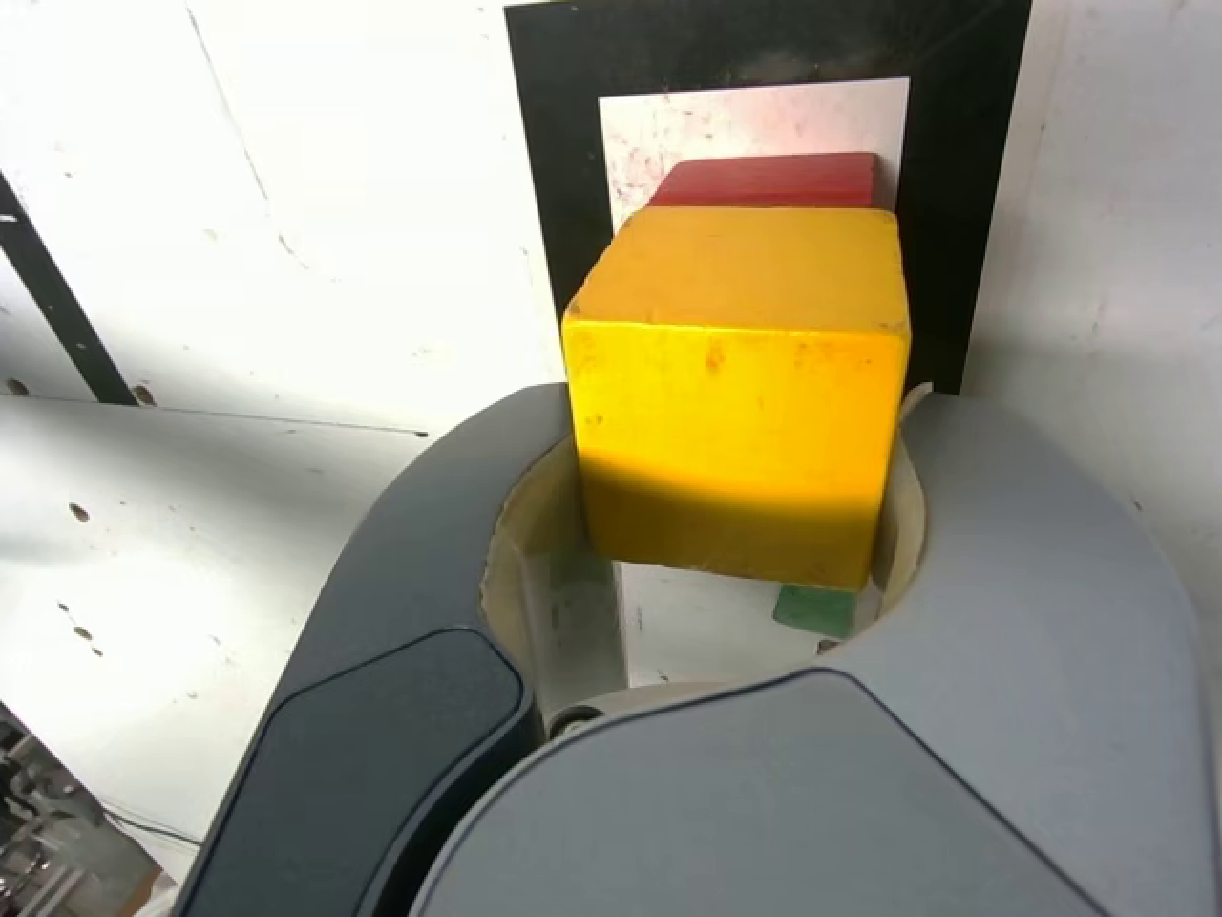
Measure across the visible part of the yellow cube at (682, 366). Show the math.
Real span ≈ 4.1 cm
Opposite edges: (564, 348), (900, 399)
Span in the image = √((900 − 564)² + (399 − 348)²) = 340 px
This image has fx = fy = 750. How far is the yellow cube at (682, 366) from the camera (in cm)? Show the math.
Depth = focal length × real span / span in the image = 750 × 4.1 / 340 = 9.0 cm
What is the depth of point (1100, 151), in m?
0.14
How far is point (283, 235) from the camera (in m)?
0.20
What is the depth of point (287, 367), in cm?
23.3
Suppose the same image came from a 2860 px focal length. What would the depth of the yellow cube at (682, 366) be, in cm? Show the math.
Depth = focal length × real span / span in the image = 2860 × 4.1 / 340 = 34.5 cm
